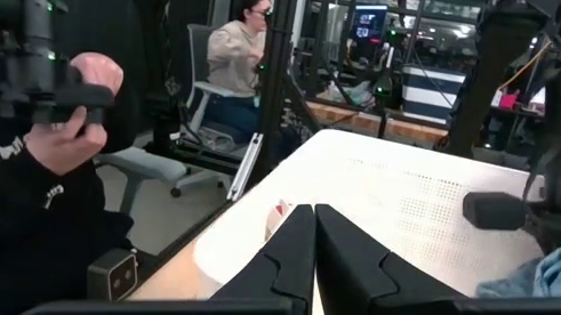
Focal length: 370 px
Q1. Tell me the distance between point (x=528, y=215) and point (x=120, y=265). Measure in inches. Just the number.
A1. 16

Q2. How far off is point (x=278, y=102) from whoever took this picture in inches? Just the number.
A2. 29

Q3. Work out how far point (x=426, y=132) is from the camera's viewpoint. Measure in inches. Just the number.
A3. 59

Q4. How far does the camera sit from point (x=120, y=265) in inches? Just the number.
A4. 16

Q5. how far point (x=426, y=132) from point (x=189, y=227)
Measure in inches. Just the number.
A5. 47

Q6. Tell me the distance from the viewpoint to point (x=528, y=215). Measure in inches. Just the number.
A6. 12

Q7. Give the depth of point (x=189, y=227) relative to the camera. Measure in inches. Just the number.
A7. 23

